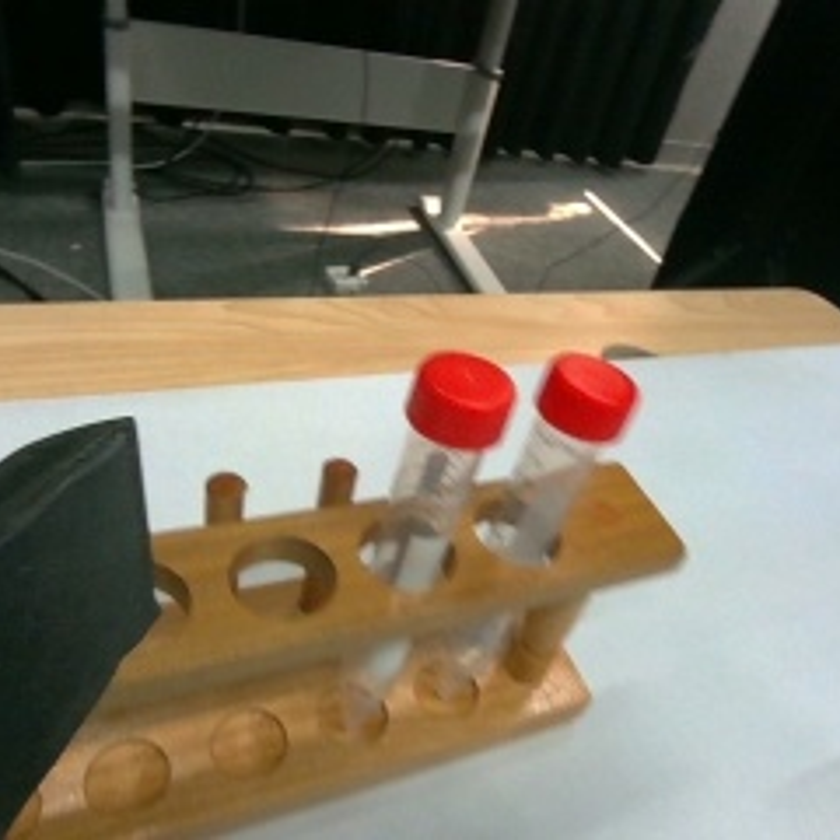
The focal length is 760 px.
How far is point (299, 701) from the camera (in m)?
0.21
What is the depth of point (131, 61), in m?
1.40
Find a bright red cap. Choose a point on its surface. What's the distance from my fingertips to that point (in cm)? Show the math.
Where the fingertips would meet: pixel (518, 465), depth ≈ 11.2 cm
Bright red cap: pixel (460, 400), depth ≈ 14.7 cm
Forward = object depth - fingertip depth = 14.7 - 11.2 = 3.5 cm
Right of the fingertips ≈ -0.8 cm
Down from the fingertips ≈ -1.0 cm
Total distance = √(forward² + right² + down²) = √(3.5² + (-0.8)² + (-1.0)²) = 3.7 cm
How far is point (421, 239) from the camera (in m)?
1.79
